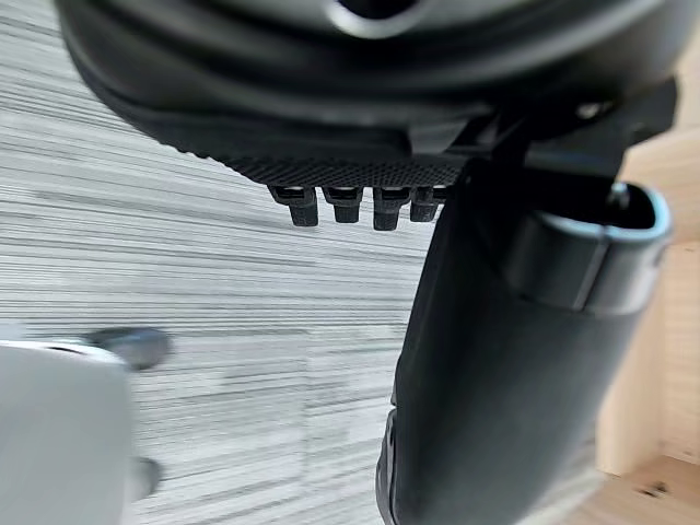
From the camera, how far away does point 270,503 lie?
0.604m

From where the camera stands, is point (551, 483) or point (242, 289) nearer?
point (551, 483)

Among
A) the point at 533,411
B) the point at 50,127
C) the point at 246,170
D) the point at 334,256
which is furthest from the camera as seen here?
the point at 334,256

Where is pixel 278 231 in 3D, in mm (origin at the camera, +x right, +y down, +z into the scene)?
(-163, -89, 618)

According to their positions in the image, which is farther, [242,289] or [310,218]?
[242,289]

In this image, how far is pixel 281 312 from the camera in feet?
2.037

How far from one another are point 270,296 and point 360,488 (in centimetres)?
45.8

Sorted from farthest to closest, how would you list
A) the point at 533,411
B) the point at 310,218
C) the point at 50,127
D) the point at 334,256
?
the point at 334,256 > the point at 50,127 > the point at 310,218 > the point at 533,411

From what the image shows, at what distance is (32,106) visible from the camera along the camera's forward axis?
438mm

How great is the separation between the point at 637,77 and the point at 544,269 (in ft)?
0.093

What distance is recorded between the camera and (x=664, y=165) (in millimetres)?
752

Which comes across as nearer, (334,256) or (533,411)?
(533,411)

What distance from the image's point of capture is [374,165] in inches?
2.71

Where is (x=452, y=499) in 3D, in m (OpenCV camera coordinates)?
(0.018, 0.046, 0.067)

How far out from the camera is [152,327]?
51.1 centimetres

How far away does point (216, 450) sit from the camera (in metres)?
0.558

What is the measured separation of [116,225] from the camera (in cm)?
49.0

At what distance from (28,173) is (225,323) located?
33.5 cm

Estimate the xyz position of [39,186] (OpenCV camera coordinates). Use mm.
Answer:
(-445, -126, 443)

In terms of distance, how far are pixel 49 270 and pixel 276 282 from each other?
31.7 centimetres

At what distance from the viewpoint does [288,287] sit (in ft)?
2.061

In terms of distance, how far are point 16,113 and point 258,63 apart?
24.73 inches

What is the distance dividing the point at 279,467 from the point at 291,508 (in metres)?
0.086
